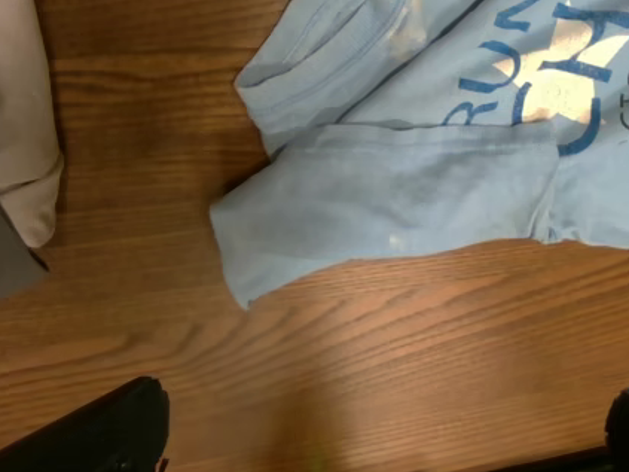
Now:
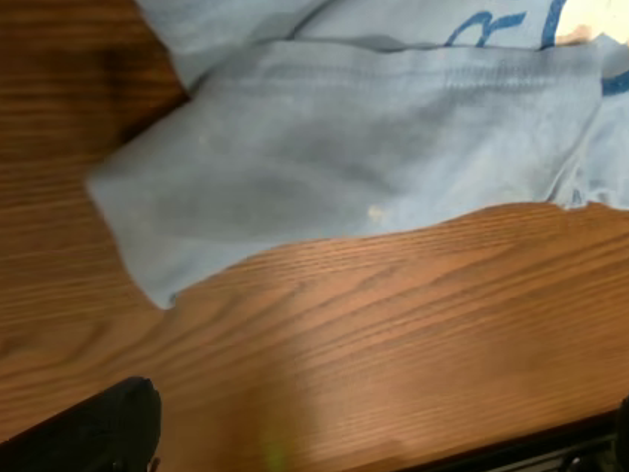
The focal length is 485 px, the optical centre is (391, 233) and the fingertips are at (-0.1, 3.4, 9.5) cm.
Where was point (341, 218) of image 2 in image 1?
[370, 243]
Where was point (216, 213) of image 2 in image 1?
[286, 236]
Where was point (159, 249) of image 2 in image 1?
[248, 261]
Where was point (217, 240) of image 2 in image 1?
[286, 255]
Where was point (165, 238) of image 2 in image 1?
[253, 253]
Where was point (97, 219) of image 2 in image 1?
[203, 244]
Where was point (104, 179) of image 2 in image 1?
[219, 209]
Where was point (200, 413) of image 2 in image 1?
[259, 409]
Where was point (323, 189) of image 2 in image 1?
[358, 223]
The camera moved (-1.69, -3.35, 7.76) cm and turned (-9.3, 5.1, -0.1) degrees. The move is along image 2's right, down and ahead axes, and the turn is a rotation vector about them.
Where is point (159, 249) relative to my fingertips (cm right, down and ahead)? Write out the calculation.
Same point in image 1: (248, 261)
Lens distortion: small
Corrected for the turn = (248, 261) rotated by (9.3, -5.1, 0.1) degrees = (199, 181)
Parallax in y = 181 − 249 = -68 px
Pixels from centre = 181 − 233 = -52 px
Depth = (focal length × move down − pixels from centre × move ahead) / parallax = (485 × (-3.35) − (-52) × 7.76) / (-68) = (-1624.75 − (-403.52)) / (-68) = -1221.23 / (-68) = 18.0 cm
Right of the camera = (x − centre x) × depth / focal length = (159 − 391) × 18.0 / 485 = -8.6 cm
Down from the camera = (y − centre y) × depth / focal length = (249 − 233) × 18.0 / 485 = 0.6 cm
Offset = (right, down, depth) − fingertips = (-8.6, 0.6, 18.0) − (-0.1, 3.4, 9.5) = (-8.5, -2.8, 8.5) cm
Between the fingers? no
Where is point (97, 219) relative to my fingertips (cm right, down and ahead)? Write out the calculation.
Same point in image 1: (203, 244)
Lens distortion: small
Corrected for the turn = (203, 244) rotated by (9.3, -5.1, 0.1) degrees = (149, 163)
Parallax in y = 163 − 219 = -56 px
Pixels from centre = 163 − 233 = -70 px
Depth = (focal length × move down − pixels from centre × move ahead) / parallax = (485 × (-3.35) − (-70) × 7.76) / (-56) = (-1624.75 − (-543.2)) / (-56) = -1081.55 / (-56) = 19.3 cm
Right of the camera = (x − centre x) × depth / focal length = (97 − 391) × 19.3 / 485 = -11.7 cm
Down from the camera = (y − centre y) × depth / focal length = (219 − 233) × 19.3 / 485 = -0.6 cm
Offset = (right, down, depth) − fingertips = (-11.7, -0.6, 19.3) − (-0.1, 3.4, 9.5) = (-11.6, -4.0, 9.8) cm
Between the fingers? no
